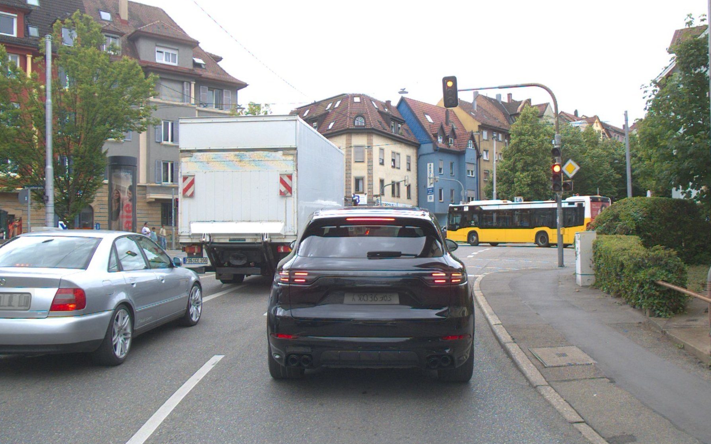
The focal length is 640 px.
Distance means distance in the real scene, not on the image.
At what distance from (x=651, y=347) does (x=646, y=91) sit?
35.5ft

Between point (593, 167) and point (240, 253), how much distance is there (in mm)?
63060

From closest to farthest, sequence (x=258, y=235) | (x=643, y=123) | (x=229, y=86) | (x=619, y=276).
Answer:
(x=619, y=276), (x=258, y=235), (x=643, y=123), (x=229, y=86)

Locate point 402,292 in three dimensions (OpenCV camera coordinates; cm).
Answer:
(40, 57, 550)

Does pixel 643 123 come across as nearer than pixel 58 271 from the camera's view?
No

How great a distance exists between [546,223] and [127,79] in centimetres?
2638

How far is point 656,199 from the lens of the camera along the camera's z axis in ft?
52.6

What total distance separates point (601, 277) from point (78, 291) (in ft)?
31.8

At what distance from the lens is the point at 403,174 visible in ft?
248

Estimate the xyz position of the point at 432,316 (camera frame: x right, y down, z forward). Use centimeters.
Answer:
(65, 77, 550)

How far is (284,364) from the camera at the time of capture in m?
5.59

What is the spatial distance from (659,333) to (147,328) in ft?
20.1

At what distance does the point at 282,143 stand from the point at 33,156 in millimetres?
22056

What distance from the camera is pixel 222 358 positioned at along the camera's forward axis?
7228mm

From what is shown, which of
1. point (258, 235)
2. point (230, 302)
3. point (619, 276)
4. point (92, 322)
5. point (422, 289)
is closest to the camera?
point (422, 289)

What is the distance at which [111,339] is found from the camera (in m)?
6.59

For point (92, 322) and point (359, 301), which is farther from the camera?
point (92, 322)

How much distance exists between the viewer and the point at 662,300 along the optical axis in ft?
27.9

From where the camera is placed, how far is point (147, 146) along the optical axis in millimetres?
53105

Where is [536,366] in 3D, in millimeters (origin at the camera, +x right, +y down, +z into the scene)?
(1898, 1443, 6721)

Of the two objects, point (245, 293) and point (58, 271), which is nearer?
point (58, 271)

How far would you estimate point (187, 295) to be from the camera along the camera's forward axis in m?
8.94

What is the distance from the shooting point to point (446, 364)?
5.68m
